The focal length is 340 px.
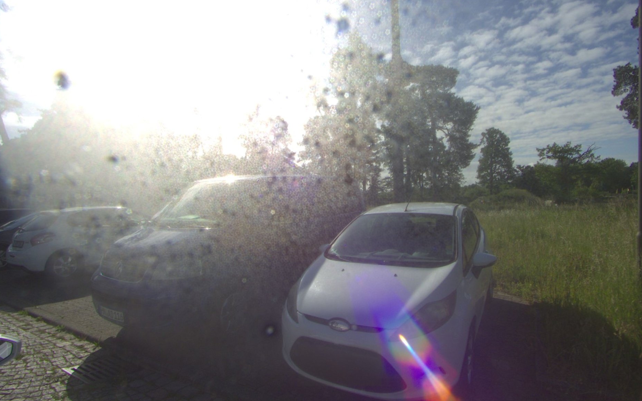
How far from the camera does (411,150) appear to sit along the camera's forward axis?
54463 millimetres

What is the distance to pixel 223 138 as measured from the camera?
1377 inches

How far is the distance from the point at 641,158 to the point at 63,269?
950 cm

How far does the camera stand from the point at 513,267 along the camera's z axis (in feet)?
18.8

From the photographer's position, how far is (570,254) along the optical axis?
5.96 meters

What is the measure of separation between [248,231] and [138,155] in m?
37.5

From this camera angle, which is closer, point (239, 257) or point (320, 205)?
point (239, 257)

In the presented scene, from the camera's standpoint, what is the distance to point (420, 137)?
43.8 m

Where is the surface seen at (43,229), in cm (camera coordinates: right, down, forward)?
(-568, 58, 691)

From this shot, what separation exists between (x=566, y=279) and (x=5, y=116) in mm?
44224

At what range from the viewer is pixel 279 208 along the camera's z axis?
504 centimetres

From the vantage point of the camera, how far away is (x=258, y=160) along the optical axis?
221 ft

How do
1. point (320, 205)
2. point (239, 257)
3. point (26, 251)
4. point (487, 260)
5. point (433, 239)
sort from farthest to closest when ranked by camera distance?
point (26, 251) > point (320, 205) > point (433, 239) > point (239, 257) > point (487, 260)

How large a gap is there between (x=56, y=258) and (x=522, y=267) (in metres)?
9.01

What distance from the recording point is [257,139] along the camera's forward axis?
211 feet

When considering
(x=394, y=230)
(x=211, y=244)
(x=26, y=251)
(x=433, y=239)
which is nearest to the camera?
(x=211, y=244)

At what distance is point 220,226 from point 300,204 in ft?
4.70

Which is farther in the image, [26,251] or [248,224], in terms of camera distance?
[26,251]

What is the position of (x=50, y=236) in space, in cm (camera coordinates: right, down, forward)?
(-553, 71, 688)

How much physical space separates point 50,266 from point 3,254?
295 centimetres

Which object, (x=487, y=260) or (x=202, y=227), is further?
(x=202, y=227)

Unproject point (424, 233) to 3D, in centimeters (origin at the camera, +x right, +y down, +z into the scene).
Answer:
(162, 50, 528)

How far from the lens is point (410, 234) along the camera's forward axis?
5.19 meters
